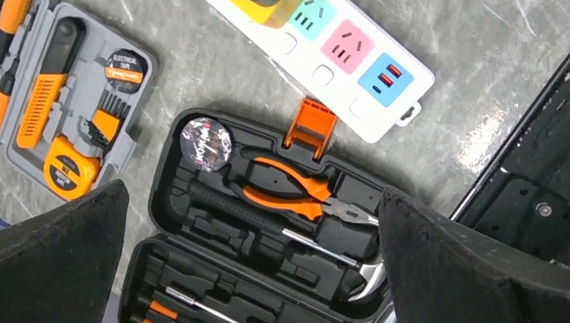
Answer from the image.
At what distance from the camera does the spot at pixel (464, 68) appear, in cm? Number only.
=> 36.4
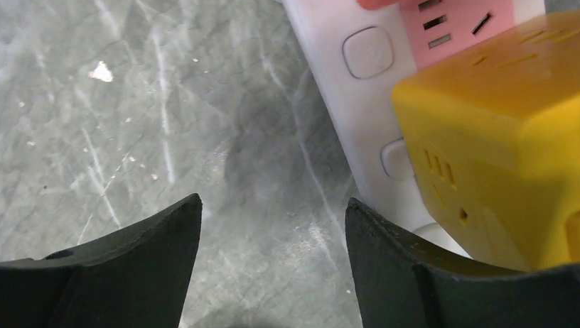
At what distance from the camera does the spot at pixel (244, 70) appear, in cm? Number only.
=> 15.8
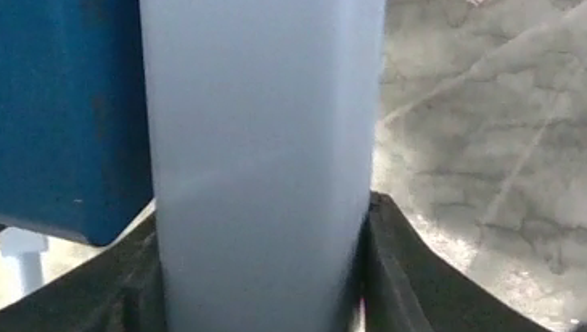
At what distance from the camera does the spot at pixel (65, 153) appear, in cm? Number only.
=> 9.3
